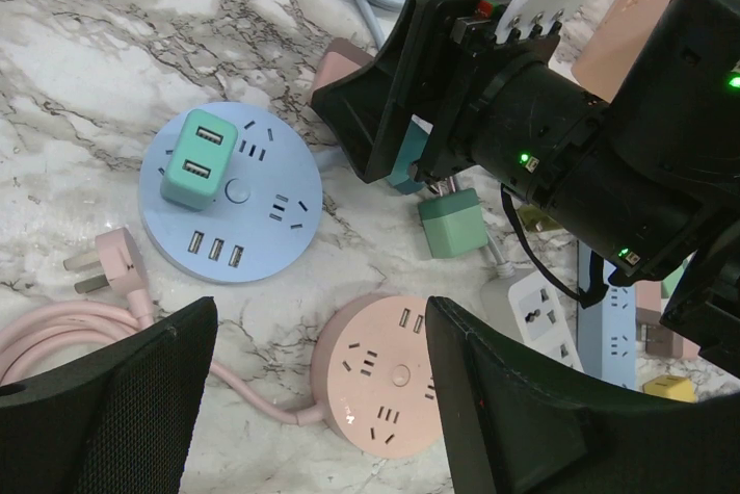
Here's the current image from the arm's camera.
Input: If a flash went off at the camera, which object would its light reach first, the white power strip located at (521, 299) or the dark teal plug adapter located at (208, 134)?
A: the dark teal plug adapter B: the white power strip
Output: A
Input: For a time-of-flight sensor at the lens, would the white power strip or the dark teal plug adapter return its echo later? Pick the dark teal plug adapter or the white power strip.
A: the dark teal plug adapter B: the white power strip
Output: B
Input: If the white power strip tows the dark teal plug adapter behind it, which way is the pair heading in the image, right or left?
A: right B: left
Output: A
Input: Which side of the dark teal plug adapter, left or right in the image, would need padding to protect it from a sideways knock against the white power strip?
A: right B: left
Output: A
